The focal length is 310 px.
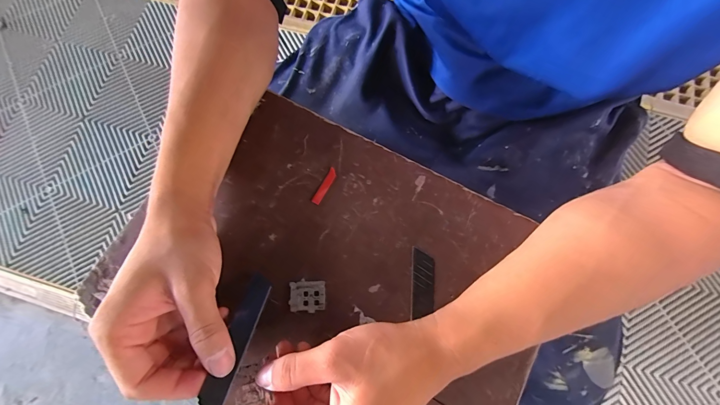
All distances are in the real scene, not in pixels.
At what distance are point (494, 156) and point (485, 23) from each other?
0.595 feet

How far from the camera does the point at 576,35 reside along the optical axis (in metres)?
0.25

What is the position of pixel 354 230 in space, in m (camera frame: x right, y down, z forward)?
(-0.005, 0.025, 0.271)

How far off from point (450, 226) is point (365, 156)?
102 mm

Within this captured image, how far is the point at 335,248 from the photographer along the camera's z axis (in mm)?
267

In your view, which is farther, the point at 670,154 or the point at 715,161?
the point at 670,154

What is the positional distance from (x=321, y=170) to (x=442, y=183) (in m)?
0.11

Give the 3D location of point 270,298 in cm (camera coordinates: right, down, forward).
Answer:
(-7.4, 8.0, 25.4)

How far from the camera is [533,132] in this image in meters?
0.39

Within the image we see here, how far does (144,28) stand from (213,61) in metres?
0.87

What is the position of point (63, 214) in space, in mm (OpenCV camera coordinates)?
(-726, 29, 749)

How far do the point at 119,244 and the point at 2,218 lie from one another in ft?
2.66

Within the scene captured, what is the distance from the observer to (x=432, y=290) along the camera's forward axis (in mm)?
257

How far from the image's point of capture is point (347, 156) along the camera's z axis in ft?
0.95

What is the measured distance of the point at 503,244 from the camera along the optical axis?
0.875 feet

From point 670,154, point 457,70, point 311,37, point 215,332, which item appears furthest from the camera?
point 311,37

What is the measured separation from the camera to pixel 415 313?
0.25 m

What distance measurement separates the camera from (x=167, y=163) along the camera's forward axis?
0.23m

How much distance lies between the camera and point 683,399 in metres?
0.67

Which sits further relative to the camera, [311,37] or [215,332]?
[311,37]

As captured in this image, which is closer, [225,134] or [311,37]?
[225,134]

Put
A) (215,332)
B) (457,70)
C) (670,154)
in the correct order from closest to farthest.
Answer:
(215,332)
(670,154)
(457,70)

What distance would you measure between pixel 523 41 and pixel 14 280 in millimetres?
1104
